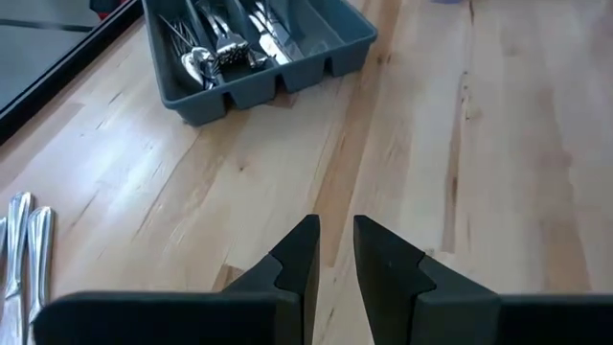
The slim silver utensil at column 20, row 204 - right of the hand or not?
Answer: nope
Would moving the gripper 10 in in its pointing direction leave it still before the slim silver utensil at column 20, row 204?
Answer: nope
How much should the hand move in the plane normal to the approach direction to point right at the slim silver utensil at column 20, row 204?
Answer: left by 11.5 in, down by 2.9 in
